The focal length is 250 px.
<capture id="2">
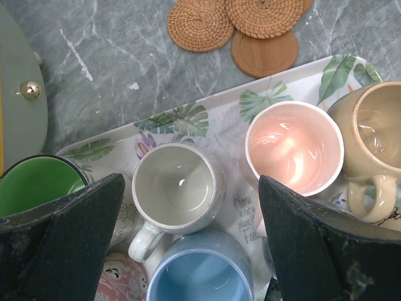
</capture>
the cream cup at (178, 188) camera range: 30.1 cm
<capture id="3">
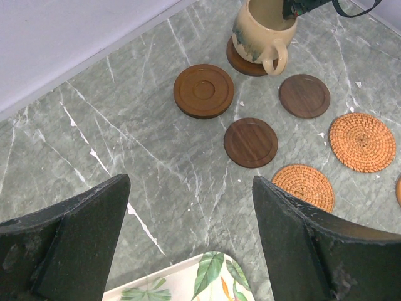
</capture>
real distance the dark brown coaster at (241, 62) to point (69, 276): 44.9 cm
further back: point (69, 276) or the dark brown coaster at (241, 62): the dark brown coaster at (241, 62)
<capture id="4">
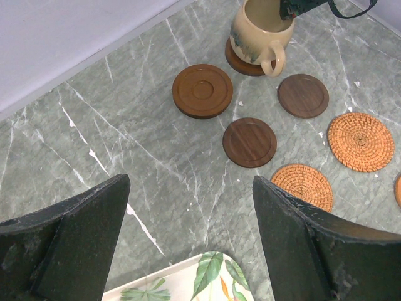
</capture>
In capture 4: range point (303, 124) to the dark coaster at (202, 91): 18.8 cm
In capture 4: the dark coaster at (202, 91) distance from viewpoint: 44.5 cm
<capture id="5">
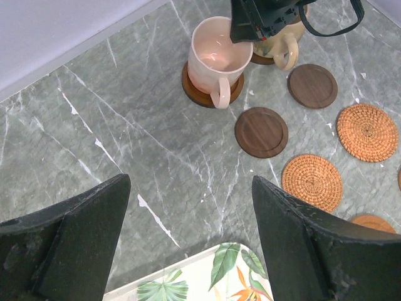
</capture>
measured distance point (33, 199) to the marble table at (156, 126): 21.9 cm
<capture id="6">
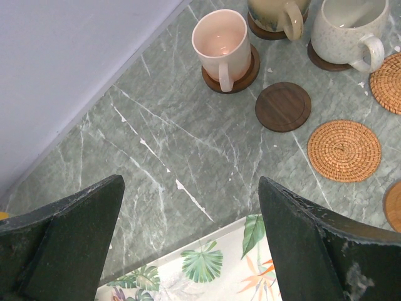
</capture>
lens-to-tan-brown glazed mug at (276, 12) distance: 37.9 cm
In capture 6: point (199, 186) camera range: 43.0 cm
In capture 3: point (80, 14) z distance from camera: 42.5 cm
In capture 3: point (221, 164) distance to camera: 40.8 cm
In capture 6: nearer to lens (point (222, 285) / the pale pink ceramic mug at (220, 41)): point (222, 285)
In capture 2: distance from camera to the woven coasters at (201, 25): 35.0 cm
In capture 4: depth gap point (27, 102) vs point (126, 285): 12.1 cm
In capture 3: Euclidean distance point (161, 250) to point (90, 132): 23.8 cm
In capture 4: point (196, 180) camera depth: 40.0 cm
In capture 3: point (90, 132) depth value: 43.4 cm
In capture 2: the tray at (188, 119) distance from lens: 32.3 cm
